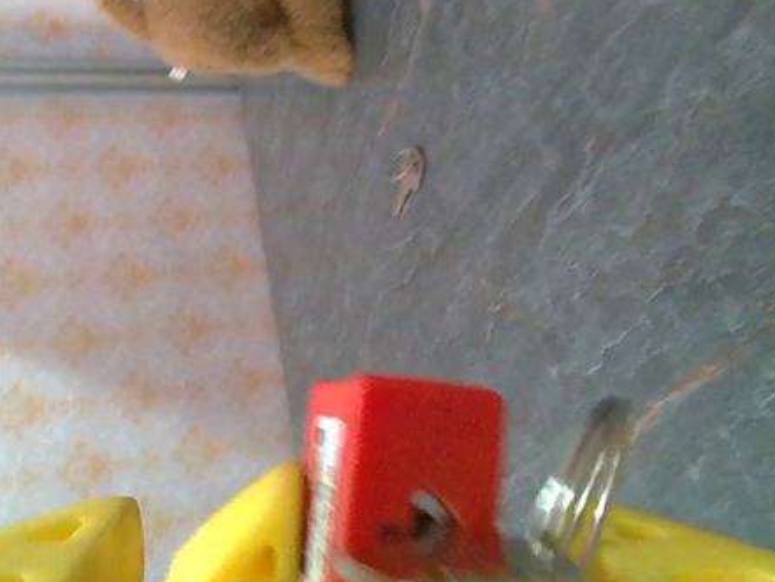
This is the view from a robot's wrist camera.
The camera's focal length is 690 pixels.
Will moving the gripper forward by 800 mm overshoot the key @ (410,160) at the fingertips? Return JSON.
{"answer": true}

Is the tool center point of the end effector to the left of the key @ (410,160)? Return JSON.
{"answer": true}

